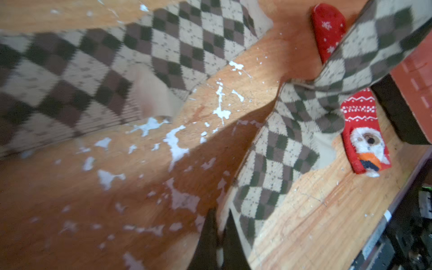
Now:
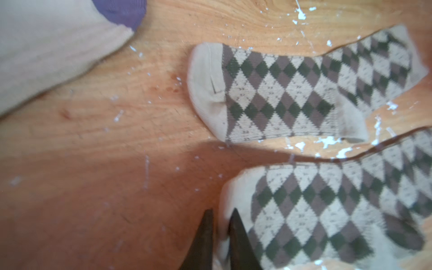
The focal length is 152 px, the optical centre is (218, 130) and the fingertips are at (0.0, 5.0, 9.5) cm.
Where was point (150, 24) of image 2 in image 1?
out of view
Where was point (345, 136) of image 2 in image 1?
[152, 116]
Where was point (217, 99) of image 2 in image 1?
out of view
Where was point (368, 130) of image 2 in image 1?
[207, 98]
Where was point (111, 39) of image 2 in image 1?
out of view
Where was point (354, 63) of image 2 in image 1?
[172, 26]
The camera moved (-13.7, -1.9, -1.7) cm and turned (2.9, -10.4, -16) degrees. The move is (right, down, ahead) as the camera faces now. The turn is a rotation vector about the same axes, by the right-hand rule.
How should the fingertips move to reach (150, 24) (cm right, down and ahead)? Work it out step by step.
Same point in image 1: out of view, so can't triangulate
Estimated depth ~ 12.7 cm
Right of the camera ~ -5.7 cm
Down from the camera ~ -8.3 cm
Offset = (right, down, depth) - fingertips = (-5.7, -8.3, 12.7) - (0.0, 5.0, 9.5) = (-5.7, -13.3, 3.2) cm
Would closing now pinch that exact spot? no
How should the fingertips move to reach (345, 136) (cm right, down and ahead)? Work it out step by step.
Same point in image 1: (152, 116)
Lens distortion: small
Corrected for the turn = (152, 116) rotated by (-2.9, 10.4, 16) degrees = (188, 111)
Parallax in x = 188 - 345 = -157 px
Pixels from centre = 188 - 218 = -30 px
Depth = (focal length * move right - pixels from centre * move ahead) / parallax = (152 * (-13.7) - (-30) * (-1.7)) / (-157) = (-2082.4 - 51) / (-157) = -2133.4 / (-157) = 13.6 cm
Right of the camera = (x - centre x) * depth / focal length = (345 - 218) * 13.6 / 152 = 11.4 cm
Down from the camera = (y - centre y) * depth / focal length = (136 - 130) * 13.6 / 152 = 0.5 cm
Offset = (right, down, depth) - fingertips = (11.4, 0.5, 13.6) - (0.0, 5.0, 9.5) = (11.4, -4.5, 4.1) cm
Would closing now pinch that exact spot? no
